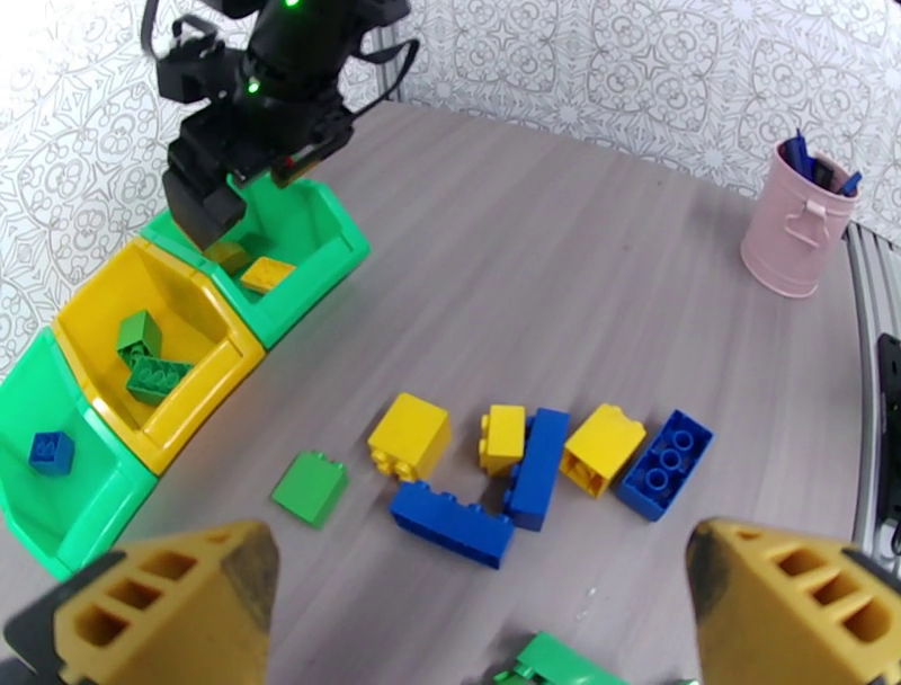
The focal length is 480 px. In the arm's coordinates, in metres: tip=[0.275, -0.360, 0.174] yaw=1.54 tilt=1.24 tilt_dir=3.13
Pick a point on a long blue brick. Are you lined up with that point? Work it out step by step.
Long blue brick: pixel (452, 523)
Spot straight below the gripper: (485, 633)
Offset right in the picture: about -0.017 m
Offset up in the picture: about 0.056 m
Picture right, in the arm's axes = (cos(yaw), sin(yaw)) = (cos(1.54), sin(1.54)) = (0.031, 1.000)
Picture up, in the arm's axes = (-sin(yaw), cos(yaw)) = (-1.000, 0.031)
Move = offset right * picture right + offset up * picture up = -0.017 * (0.031, 1.000) + 0.056 * (-1.000, 0.031) = (-0.057, -0.015) m
Target = tip + move = (0.275, -0.360) + (-0.057, -0.015) = (0.218, -0.375) m
Distance to move = sqrt((-0.057)^2 + (-0.015)^2) = 0.059 m
Lined up (within 0.02 m)? 0.059 >= 0.02, so no
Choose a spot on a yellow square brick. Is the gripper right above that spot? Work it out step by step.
Yellow square brick: pixel (409, 435)
Spot straight below the gripper: (485, 633)
Offset right in the picture: about -0.041 m
Offset up in the picture: about 0.108 m
Picture right, in the arm's axes = (cos(yaw), sin(yaw)) = (cos(1.54), sin(1.54)) = (0.031, 1.000)
Picture up, in the arm's axes = (-sin(yaw), cos(yaw)) = (-1.000, 0.031)
Move = offset right * picture right + offset up * picture up = -0.041 * (0.031, 1.000) + 0.108 * (-1.000, 0.031) = (-0.109, -0.038) m
Target = tip + move = (0.275, -0.360) + (-0.109, -0.038) = (0.166, -0.398) m
Distance to move = sqrt((-0.109)^2 + (-0.038)^2) = 0.115 m
Lined up (within 0.02 m)? 0.115 >= 0.02, so no
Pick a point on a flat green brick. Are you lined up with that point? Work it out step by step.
Flat green brick: pixel (309, 486)
Spot straight below the gripper: (485, 633)
Offset right in the picture: about -0.103 m
Offset up in the picture: about 0.081 m
Picture right, in the arm's axes = (cos(yaw), sin(yaw)) = (cos(1.54), sin(1.54)) = (0.031, 1.000)
Picture up, in the arm's axes = (-sin(yaw), cos(yaw)) = (-1.000, 0.031)
Move = offset right * picture right + offset up * picture up = -0.103 * (0.031, 1.000) + 0.081 * (-1.000, 0.031) = (-0.084, -0.100) m
Target = tip + move = (0.275, -0.360) + (-0.084, -0.100) = (0.191, -0.460) m
Distance to move = sqrt((-0.084)^2 + (-0.100)^2) = 0.131 m
Lined up (within 0.02 m)? 0.131 >= 0.02, so no
